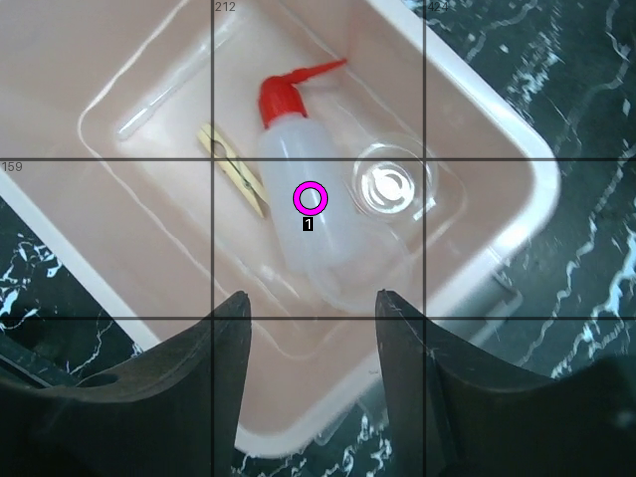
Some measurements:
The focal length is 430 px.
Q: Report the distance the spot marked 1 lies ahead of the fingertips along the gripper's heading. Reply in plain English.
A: Depth-wise, along the approach, the spot marked 1 lies in front of the fingers by 13.5 cm.
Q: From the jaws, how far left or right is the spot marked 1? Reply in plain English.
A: Measured left/right from the fingertips, the spot marked 1 sits 0.3 cm to the left.
